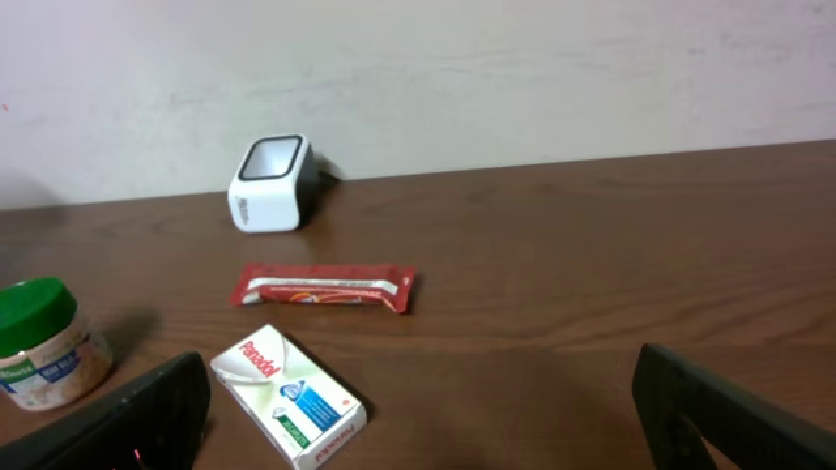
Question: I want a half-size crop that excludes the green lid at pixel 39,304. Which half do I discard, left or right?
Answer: Left

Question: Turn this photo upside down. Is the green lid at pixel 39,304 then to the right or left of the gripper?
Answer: Right

